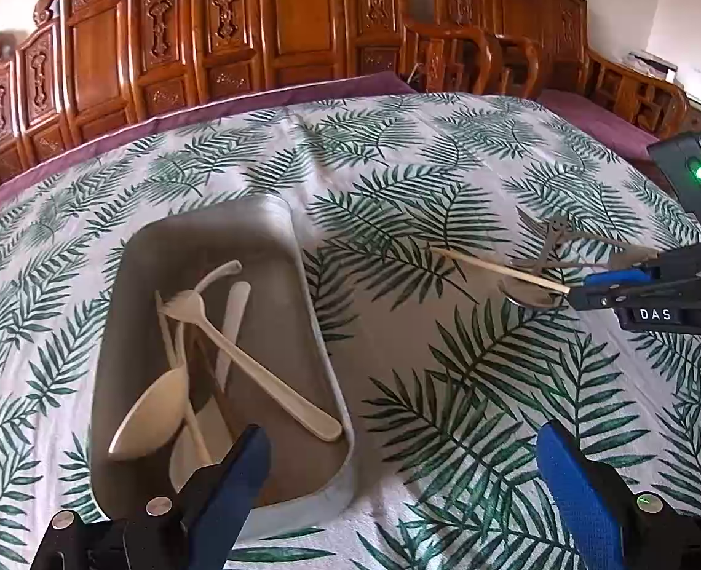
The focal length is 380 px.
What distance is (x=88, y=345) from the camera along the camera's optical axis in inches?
9.41

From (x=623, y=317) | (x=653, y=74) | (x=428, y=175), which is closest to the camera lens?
(x=623, y=317)

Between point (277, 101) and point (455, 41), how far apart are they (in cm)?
49.5

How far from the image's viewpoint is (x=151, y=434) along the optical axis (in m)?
0.151

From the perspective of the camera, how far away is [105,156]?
1.685ft

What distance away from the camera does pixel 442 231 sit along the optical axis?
31.4 centimetres

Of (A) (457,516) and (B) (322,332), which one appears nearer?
(A) (457,516)

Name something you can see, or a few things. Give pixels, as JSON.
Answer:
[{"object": "gray tray", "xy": [338, 399]}]

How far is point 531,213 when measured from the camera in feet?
1.104

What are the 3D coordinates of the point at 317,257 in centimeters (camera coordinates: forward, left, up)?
(29.3, 2.6, 2.1)

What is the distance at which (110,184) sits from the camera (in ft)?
1.418

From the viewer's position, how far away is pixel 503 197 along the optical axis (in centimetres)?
35.7

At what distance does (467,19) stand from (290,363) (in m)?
1.384

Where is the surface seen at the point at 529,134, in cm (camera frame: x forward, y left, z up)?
(50.2, -26.3, 23.9)

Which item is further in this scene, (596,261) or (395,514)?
(596,261)

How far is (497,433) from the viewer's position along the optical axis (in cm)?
18.3

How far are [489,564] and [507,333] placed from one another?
5.81 inches

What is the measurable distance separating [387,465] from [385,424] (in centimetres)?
2.4
